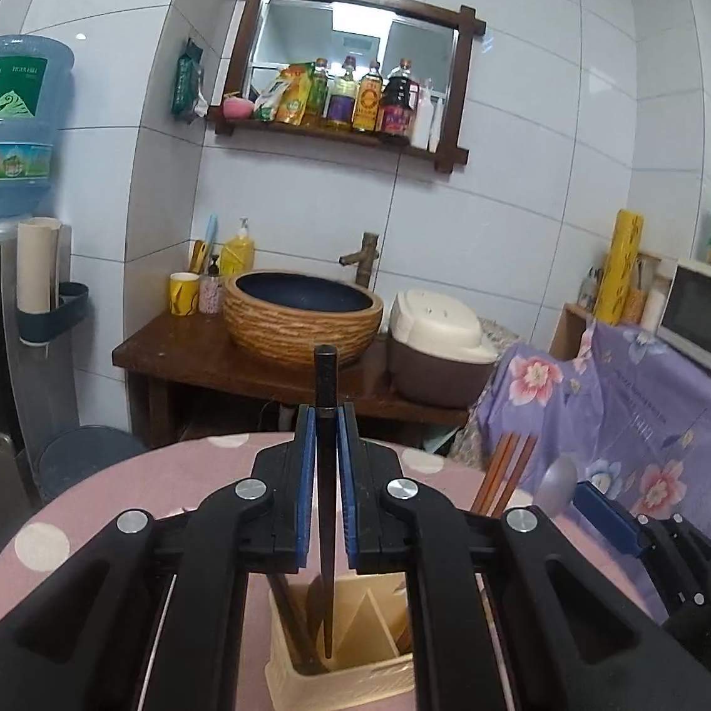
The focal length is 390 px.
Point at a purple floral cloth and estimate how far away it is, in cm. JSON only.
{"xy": [643, 424], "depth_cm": 68.2}
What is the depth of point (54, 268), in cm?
56.9
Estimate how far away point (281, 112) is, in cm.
93.6
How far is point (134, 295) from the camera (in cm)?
82.5
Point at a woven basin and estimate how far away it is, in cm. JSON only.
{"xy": [278, 313], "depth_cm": 74.5}
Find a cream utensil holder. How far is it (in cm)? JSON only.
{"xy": [365, 613], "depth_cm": 21.0}
